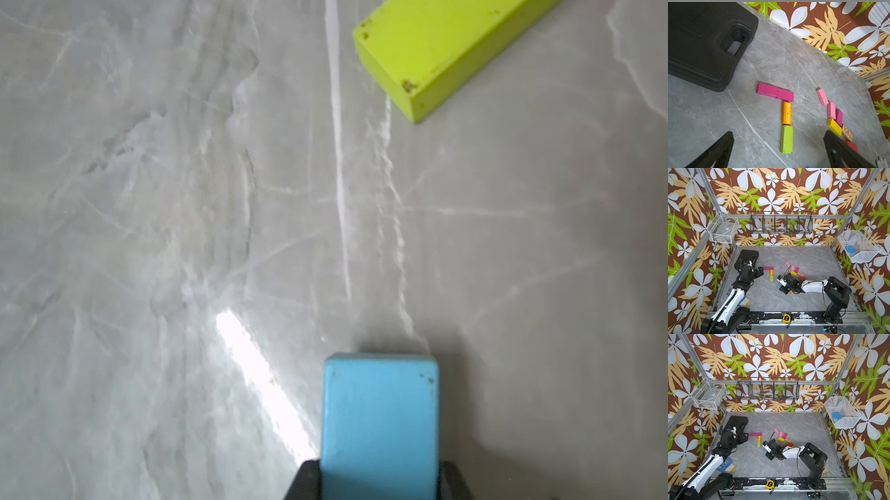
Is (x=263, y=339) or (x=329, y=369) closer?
(x=329, y=369)

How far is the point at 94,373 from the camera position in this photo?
13.8cm

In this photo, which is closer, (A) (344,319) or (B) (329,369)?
(B) (329,369)

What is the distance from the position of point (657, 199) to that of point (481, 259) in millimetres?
51

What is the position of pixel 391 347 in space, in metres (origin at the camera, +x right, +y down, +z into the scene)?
(0.018, 0.027, 0.108)

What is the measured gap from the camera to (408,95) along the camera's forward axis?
4.22 inches

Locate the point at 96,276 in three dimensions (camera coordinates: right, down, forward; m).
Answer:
(-0.085, 0.009, 0.146)

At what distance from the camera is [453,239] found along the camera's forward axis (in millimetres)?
109

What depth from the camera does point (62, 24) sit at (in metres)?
0.177

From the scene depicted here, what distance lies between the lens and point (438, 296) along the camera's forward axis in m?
0.107

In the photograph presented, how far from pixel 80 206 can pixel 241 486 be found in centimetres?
11.3

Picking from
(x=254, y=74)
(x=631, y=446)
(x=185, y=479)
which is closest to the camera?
(x=631, y=446)

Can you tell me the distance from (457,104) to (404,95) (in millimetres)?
21

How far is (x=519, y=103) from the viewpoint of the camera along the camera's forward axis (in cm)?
11.1

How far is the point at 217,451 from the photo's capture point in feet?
0.388

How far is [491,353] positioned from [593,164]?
0.195 feet

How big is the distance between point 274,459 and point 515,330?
0.080 meters

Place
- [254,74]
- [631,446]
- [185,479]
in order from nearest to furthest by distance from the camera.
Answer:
[631,446] → [185,479] → [254,74]

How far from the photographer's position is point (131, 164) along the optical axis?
0.497ft

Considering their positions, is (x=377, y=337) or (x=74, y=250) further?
(x=74, y=250)

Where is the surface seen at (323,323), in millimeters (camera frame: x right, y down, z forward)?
(-3, 21, 116)

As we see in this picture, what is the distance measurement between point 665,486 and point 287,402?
0.103m

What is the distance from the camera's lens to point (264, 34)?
0.477ft
